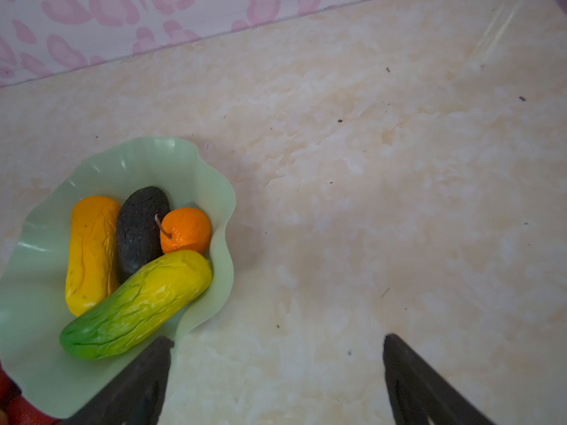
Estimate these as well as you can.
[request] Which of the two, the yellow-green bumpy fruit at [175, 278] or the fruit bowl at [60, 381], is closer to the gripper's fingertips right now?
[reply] yellow-green bumpy fruit
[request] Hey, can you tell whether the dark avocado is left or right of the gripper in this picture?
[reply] left
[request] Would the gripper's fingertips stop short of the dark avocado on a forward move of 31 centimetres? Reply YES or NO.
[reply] NO
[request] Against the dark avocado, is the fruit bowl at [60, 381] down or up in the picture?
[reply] down
